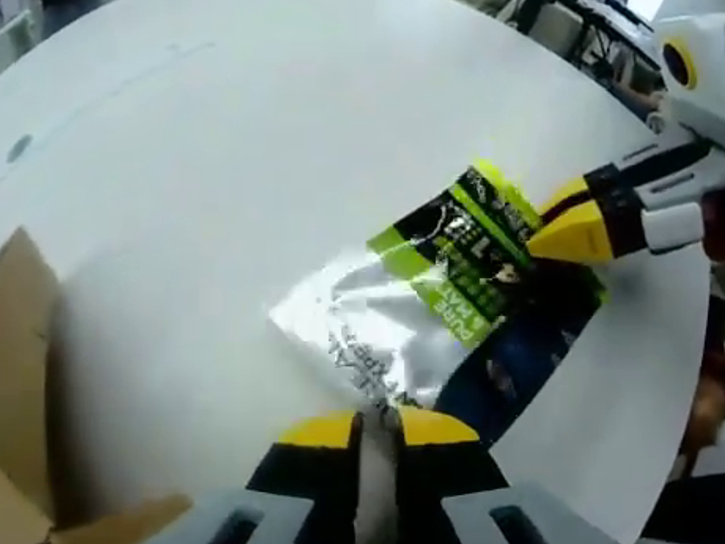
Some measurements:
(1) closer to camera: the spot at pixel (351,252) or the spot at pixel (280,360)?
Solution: The spot at pixel (280,360), it seems.
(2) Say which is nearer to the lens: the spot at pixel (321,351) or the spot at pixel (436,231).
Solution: Should be the spot at pixel (321,351).
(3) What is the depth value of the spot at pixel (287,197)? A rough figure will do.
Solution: About 185 millimetres.
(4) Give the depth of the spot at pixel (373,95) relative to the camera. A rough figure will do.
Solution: 243 millimetres or so.
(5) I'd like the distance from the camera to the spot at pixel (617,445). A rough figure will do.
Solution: Somewhere near 134 millimetres.
